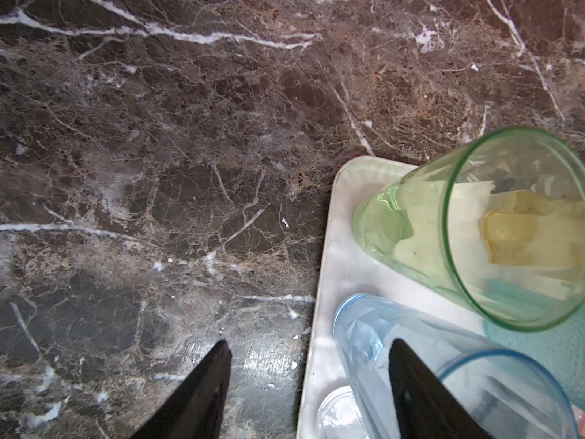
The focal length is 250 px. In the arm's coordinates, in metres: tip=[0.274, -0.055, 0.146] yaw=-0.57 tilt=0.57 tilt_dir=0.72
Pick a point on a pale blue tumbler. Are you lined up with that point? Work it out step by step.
Pale blue tumbler: pixel (532, 397)
Going straight down, the gripper lands at: (280, 284)
Error right in the image ≈ 0.108 m
Error up in the image ≈ -0.029 m
Image right, in the arm's axes = (cos(yaw), sin(yaw)) = (cos(-0.57), sin(-0.57)) = (0.842, -0.540)
Image up, in the arm's axes = (-sin(yaw), cos(yaw)) = (0.540, 0.842)
Move = error right · image right + error up · image up = 0.108 · (0.842, -0.540) + (-0.029) · (0.540, 0.842) = (0.075, -0.083) m
Target = tip + move = (0.274, -0.055) + (0.075, -0.083) = (0.349, -0.138) m
Length of the move = √(0.075² + (-0.083)²) = 0.112 m
Lined up (within 0.02 m)? 0.112 ≥ 0.02, so no
